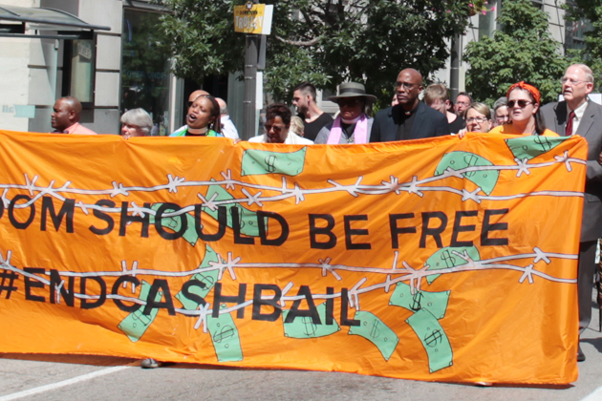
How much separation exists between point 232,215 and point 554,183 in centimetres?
211

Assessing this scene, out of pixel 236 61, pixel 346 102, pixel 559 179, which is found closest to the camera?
pixel 559 179

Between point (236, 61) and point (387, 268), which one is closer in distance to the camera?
point (387, 268)

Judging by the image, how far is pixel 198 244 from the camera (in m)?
7.48

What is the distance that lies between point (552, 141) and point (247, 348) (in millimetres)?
2371

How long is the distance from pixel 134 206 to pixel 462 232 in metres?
2.24

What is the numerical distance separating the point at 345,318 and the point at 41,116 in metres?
10.9

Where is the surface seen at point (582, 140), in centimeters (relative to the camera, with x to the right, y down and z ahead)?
(175, -37, 691)

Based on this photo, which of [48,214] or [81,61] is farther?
[81,61]

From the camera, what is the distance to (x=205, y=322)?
290 inches

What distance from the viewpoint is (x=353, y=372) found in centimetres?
716

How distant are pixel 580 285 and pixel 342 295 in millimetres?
1787

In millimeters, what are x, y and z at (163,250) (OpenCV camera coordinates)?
(-925, 338, 7520)

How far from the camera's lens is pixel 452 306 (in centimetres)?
694

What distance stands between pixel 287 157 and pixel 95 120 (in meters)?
11.0

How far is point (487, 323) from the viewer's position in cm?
684

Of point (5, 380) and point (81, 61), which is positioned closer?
point (5, 380)

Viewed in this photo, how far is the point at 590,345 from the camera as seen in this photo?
8.58 meters

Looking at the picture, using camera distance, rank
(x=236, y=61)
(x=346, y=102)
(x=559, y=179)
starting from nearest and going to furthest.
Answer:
(x=559, y=179) < (x=346, y=102) < (x=236, y=61)

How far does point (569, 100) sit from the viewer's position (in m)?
7.92

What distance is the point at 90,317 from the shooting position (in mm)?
7589

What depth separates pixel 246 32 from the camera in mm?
14566

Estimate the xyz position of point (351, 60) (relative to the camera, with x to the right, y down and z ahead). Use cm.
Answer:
(75, -209, 1660)
